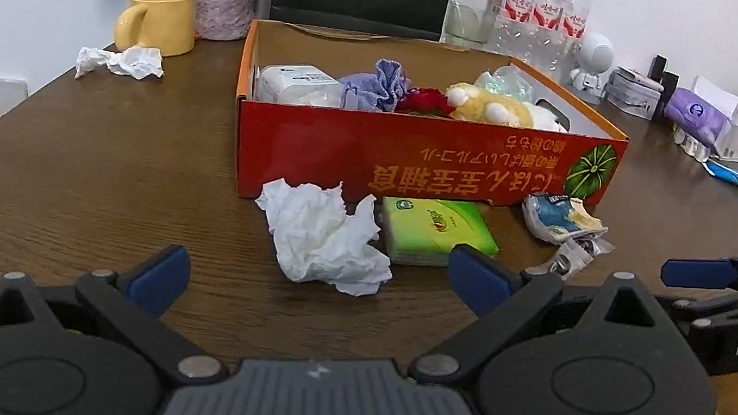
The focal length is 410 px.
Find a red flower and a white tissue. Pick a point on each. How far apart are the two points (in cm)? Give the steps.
Red flower: pixel (425, 101), depth: about 35.1 cm
White tissue: pixel (317, 241), depth: about 21.0 cm
Offset across the image: about 13.1 cm
Depth offset = 35.1 - 21.0 = 14.1 cm
Total distance = sqrt(offset across the image^2 + depth offset^2) = sqrt(13.1^2 + 14.1^2) = 19.2 cm
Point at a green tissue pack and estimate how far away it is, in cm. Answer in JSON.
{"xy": [423, 229], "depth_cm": 23.2}
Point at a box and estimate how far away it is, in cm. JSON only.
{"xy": [377, 153], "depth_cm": 25.8}
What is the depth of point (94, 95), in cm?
38.1
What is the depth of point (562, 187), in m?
0.298
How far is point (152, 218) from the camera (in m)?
0.239
